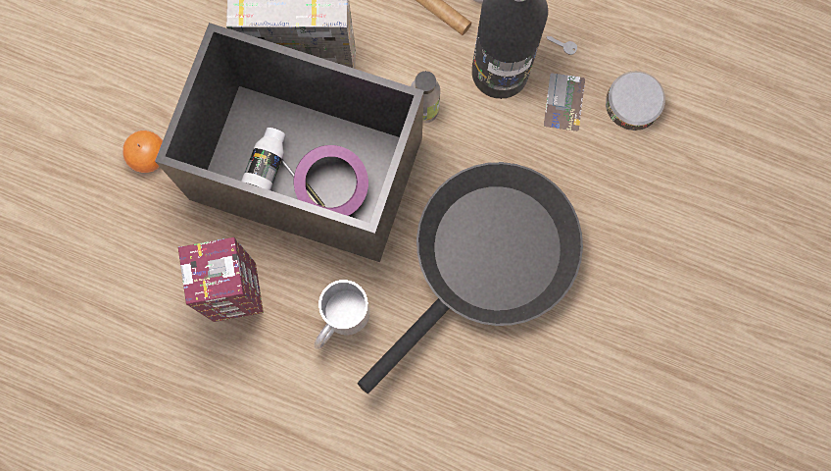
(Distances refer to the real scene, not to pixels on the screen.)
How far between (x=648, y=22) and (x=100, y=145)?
33.80 inches

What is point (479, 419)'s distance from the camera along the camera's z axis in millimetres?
1530

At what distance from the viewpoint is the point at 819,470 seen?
1.519 m

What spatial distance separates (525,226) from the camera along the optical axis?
5.189ft

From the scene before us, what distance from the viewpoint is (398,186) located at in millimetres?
1475

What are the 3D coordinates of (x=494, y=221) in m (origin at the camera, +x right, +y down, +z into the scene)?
(0.117, -0.021, 1.583)

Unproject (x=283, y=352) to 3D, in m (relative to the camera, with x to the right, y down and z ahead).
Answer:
(-0.191, 0.170, 1.548)

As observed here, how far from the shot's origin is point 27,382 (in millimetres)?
1538

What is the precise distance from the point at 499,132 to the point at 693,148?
294mm

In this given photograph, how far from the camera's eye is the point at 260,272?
1.570 meters

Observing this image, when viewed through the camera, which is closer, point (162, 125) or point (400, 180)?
point (400, 180)

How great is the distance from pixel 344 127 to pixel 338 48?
0.155m

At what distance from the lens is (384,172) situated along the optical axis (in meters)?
1.598

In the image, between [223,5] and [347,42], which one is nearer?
[347,42]

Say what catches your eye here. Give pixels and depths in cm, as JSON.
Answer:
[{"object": "box", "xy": [220, 280], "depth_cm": 136.9}, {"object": "mug", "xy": [342, 310], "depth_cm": 155.6}]

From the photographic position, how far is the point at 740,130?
1616 mm

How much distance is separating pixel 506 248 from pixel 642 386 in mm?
279
